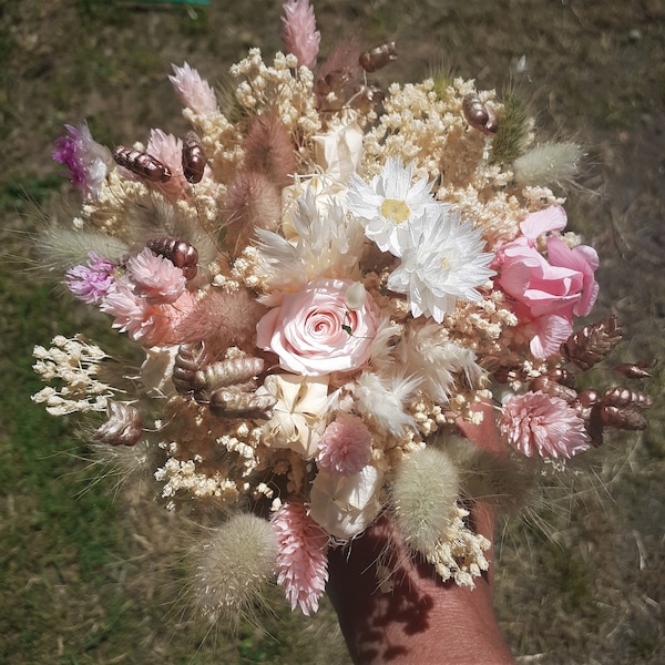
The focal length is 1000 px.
Query: I'm trying to figure out if the purple dried flower at <83, 160> or the tan dried bud at <228, 372> is closer to the camera. Which?
Result: It's the tan dried bud.
Query: Which is nearer to us in this shot, point <249, 406> or point <311, 157>?
Result: Point <249, 406> sits closer.
Query: Given 0.7 m, is point <92, 182> nearer the camera than that?
Result: yes
Query: How far back from the lens is point <297, 90> (metres)?
Result: Somewhere near 0.400 m.
Query: What is the direct line distance between the tan dried bud at <228, 372> and the purple dried flower at <83, 160> (metres)?
Result: 0.122 m
Query: How far is point <311, 157> away from point <92, 182> (metres)?
Result: Around 0.091 m, point to point.
